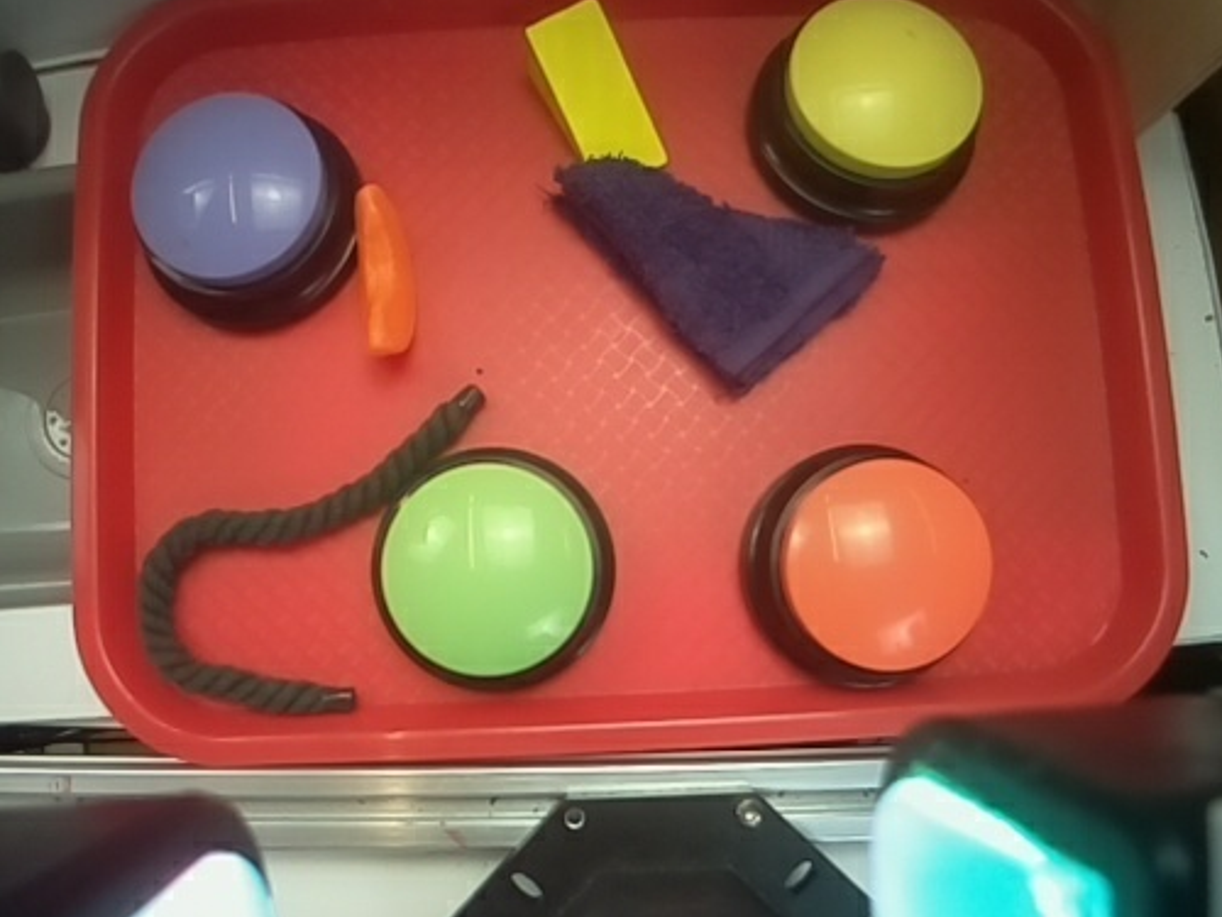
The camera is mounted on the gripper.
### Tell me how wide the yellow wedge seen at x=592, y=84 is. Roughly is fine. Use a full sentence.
The real width of the yellow wedge seen at x=592, y=84 is roughly 3 centimeters.

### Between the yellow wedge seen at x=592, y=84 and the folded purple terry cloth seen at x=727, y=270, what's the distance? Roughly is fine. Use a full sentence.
The folded purple terry cloth seen at x=727, y=270 lies at a distance from the yellow wedge seen at x=592, y=84 of about 9 centimeters.

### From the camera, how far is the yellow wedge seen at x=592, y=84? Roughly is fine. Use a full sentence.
From where the picture was taken, the yellow wedge seen at x=592, y=84 is about 29 centimeters away.

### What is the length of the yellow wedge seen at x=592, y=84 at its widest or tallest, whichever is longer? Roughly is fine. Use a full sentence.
In the real world, the longest dimension of the yellow wedge seen at x=592, y=84 is about 6 centimeters.

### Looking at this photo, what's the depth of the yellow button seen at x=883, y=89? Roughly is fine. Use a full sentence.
The yellow button seen at x=883, y=89 appears at a camera distance of 28 centimeters.

